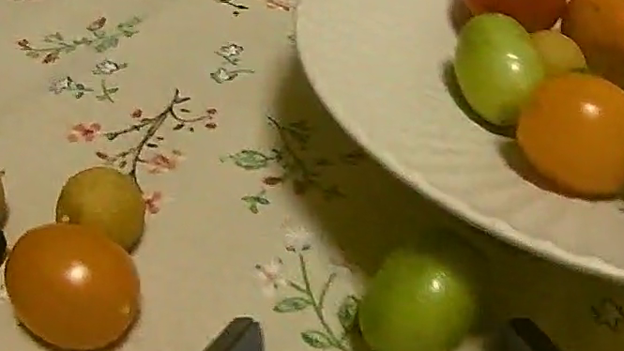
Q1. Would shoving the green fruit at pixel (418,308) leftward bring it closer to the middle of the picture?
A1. yes

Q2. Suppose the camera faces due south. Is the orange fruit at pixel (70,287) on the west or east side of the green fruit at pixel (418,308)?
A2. east

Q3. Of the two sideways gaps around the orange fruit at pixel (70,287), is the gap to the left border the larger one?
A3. no

